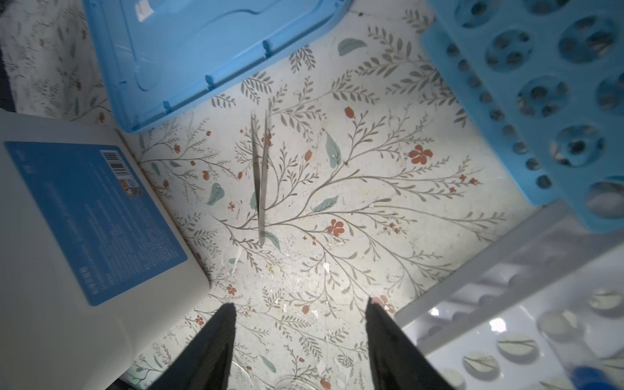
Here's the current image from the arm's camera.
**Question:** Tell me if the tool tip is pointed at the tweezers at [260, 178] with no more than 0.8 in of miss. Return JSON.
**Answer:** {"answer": false}

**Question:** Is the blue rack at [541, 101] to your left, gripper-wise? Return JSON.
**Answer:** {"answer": false}

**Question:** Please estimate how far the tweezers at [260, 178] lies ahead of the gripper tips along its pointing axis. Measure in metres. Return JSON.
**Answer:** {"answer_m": 0.151}

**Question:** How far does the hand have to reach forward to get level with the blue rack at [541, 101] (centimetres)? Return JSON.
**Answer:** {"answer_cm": 4.2}

